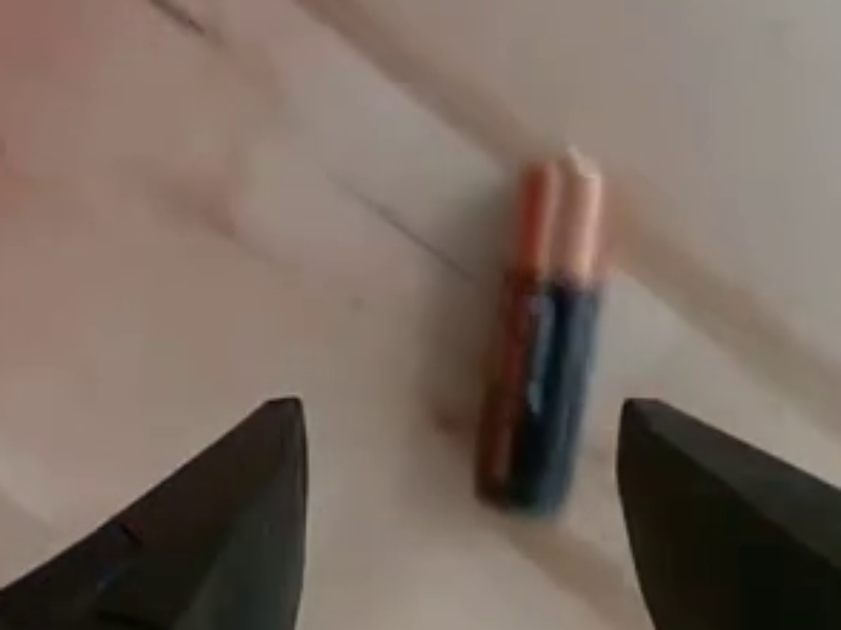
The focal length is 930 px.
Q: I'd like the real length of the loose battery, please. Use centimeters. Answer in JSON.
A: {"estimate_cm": 5}
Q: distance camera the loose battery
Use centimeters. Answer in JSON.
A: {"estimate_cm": 13}
